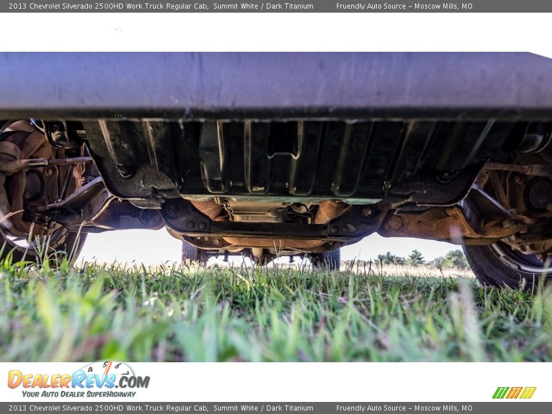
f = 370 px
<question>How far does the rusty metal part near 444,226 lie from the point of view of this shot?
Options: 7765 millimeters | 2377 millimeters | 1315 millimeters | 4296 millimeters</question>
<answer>1315 millimeters</answer>
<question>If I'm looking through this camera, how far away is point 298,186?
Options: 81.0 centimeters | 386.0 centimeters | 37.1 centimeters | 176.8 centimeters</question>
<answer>81.0 centimeters</answer>
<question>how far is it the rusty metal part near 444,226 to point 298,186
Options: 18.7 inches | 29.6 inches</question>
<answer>29.6 inches</answer>
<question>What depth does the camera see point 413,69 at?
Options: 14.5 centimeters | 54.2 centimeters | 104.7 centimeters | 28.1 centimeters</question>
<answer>54.2 centimeters</answer>
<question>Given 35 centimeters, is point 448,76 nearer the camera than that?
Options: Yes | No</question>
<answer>No</answer>
